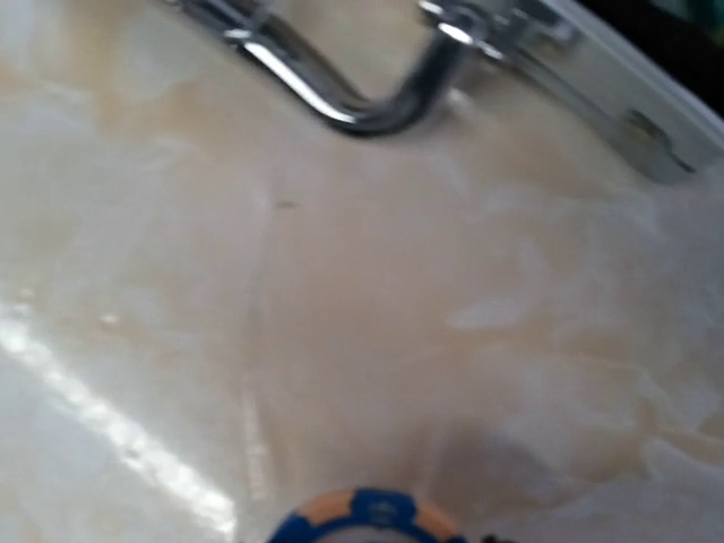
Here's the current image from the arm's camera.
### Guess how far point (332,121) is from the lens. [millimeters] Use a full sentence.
Point (332,121) has a depth from the camera of 119 millimeters.

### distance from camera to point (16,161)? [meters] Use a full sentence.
The camera is separated from point (16,161) by 0.128 meters.

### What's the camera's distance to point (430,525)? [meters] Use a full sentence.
The range from the camera to point (430,525) is 0.091 meters.

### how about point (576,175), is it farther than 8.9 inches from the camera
no

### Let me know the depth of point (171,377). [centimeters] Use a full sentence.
The range from the camera to point (171,377) is 12.6 centimeters.

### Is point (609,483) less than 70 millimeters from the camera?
no

